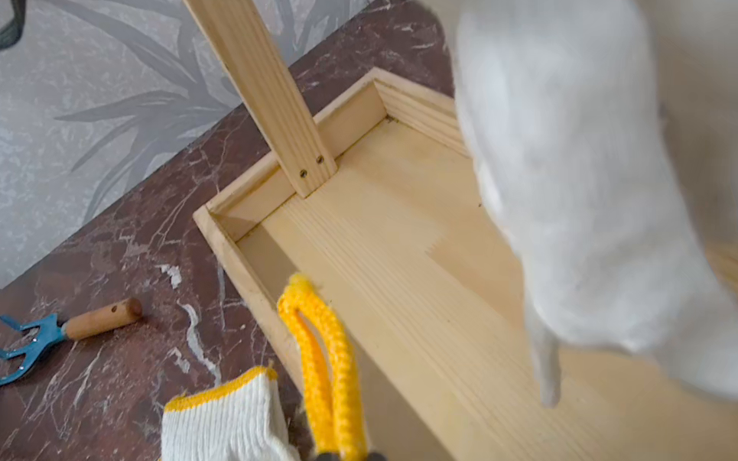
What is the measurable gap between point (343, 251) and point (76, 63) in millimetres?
465

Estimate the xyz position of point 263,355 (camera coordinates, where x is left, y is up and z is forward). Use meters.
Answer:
(0.087, -0.092, 0.424)

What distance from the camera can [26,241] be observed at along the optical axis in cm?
70.6

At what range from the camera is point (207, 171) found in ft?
2.094

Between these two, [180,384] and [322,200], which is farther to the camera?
[322,200]

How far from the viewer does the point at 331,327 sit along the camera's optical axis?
111 mm

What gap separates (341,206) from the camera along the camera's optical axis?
491 millimetres

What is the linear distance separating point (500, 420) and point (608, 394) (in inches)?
2.41

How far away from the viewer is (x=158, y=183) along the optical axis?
66.9cm

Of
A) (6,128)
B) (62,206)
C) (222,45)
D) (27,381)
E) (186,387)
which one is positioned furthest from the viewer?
(62,206)

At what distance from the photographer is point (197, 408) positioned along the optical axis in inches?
14.16

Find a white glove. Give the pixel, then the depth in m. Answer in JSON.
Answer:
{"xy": [582, 35], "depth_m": 0.081}

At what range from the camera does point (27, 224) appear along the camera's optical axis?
0.697 meters

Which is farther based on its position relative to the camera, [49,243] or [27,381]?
[49,243]

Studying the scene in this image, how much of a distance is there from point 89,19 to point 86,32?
0.016m

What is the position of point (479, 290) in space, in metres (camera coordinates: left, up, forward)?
(-0.078, -0.038, 0.378)

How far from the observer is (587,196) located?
0.318ft

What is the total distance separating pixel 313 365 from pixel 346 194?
0.391 metres
